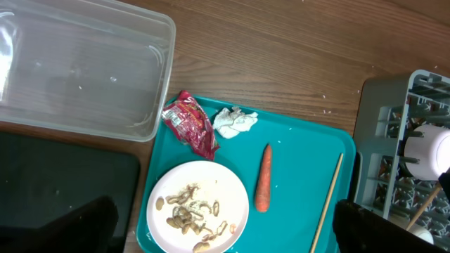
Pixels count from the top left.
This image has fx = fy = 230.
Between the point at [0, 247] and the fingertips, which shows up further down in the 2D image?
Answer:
The point at [0, 247] is further down in the 2D image.
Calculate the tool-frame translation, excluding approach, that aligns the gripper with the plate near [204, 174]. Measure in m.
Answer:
You'd move 0.040 meters left and 0.196 meters down.
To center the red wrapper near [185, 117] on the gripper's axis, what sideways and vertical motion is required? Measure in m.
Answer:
Go 0.072 meters left and 0.091 meters down.
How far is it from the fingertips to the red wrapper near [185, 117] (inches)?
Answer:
The red wrapper near [185, 117] is 12.8 inches away.
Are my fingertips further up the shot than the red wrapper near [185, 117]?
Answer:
No.
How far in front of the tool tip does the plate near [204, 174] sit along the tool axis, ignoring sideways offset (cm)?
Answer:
27.4 centimeters in the pointing direction.
